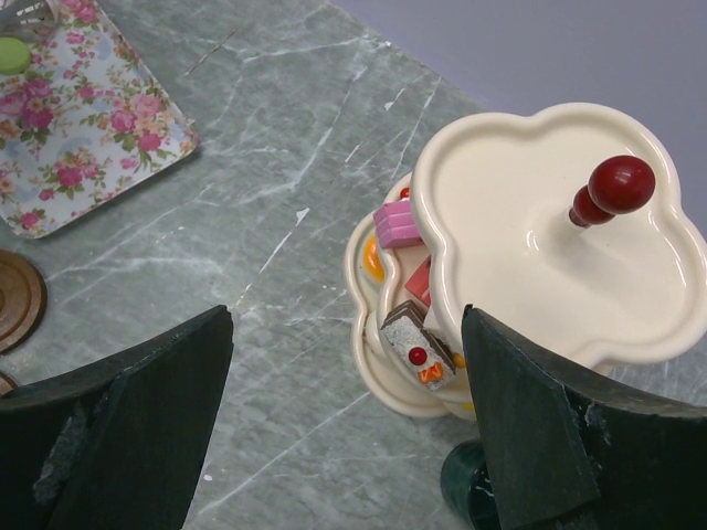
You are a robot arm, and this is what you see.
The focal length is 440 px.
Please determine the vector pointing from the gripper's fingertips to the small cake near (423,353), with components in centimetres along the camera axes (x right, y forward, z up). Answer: (5.1, 17.2, -4.9)
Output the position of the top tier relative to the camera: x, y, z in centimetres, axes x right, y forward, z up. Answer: (16.0, 27.4, -1.9)
